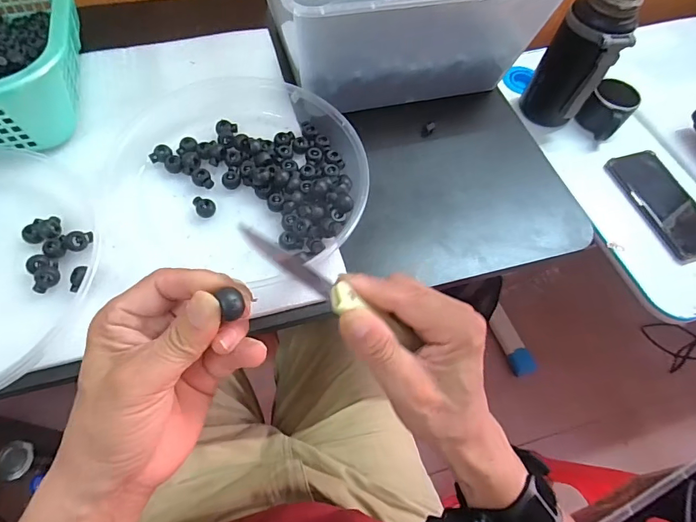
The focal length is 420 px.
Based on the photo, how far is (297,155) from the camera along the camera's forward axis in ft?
1.39

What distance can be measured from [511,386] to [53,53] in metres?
1.50

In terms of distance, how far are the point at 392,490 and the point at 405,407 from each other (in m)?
0.25

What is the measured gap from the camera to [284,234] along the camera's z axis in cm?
37.8

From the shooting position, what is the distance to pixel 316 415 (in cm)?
51.4

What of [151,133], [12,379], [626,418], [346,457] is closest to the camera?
[12,379]

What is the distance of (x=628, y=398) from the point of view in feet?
4.08

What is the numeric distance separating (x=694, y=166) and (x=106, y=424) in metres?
0.75

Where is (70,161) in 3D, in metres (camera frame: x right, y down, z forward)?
(-0.261, -0.094, 0.379)

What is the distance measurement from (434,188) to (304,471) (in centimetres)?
31.5

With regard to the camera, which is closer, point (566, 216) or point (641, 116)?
point (566, 216)

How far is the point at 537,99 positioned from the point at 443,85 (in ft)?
0.68

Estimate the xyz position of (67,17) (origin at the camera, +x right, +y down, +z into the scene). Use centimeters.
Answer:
(-25.6, -22.1, 36.0)

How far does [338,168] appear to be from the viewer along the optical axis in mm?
415

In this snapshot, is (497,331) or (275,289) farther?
(497,331)

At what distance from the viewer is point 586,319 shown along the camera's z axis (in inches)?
48.72

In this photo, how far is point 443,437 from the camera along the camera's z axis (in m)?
0.26

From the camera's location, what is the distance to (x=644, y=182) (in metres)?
0.59

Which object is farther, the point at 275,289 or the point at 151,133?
the point at 151,133

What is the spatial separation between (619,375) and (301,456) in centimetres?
111.7

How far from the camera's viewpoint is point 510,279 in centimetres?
131.2

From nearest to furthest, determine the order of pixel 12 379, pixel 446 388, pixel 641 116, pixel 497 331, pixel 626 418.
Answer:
pixel 446 388 < pixel 12 379 < pixel 641 116 < pixel 497 331 < pixel 626 418

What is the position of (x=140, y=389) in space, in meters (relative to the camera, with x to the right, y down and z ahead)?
(-0.100, 0.061, 0.201)
